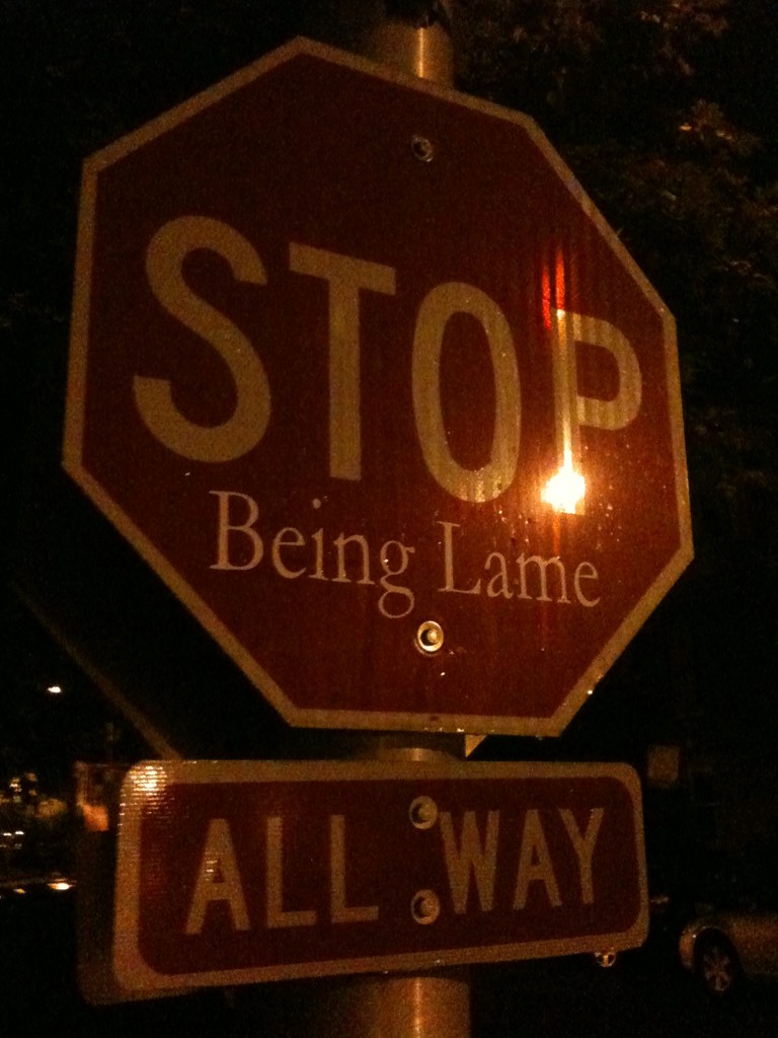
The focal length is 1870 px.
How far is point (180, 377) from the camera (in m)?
1.488
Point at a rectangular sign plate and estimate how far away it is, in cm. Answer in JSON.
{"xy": [371, 869], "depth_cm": 143.7}
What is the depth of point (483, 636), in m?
1.554
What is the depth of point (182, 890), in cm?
136.1
